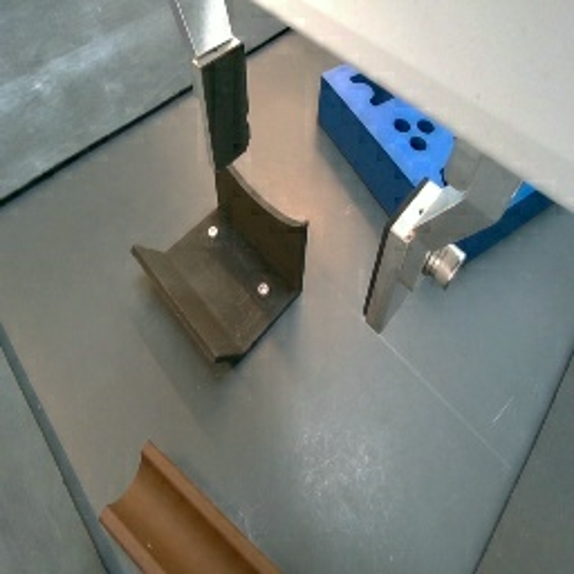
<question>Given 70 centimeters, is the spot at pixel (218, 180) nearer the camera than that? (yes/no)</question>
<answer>Yes</answer>
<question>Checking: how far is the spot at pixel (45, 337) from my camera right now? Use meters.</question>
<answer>I'd estimate 0.315 meters.</answer>
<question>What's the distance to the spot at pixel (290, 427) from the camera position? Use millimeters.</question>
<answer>Estimated at 285 millimeters.</answer>
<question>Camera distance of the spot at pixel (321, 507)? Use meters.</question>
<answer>Estimated at 0.258 meters.</answer>
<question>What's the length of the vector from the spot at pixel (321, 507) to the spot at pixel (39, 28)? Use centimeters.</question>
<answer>roughly 48.1 centimeters</answer>
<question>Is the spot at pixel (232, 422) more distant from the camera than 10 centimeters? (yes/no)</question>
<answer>Yes</answer>
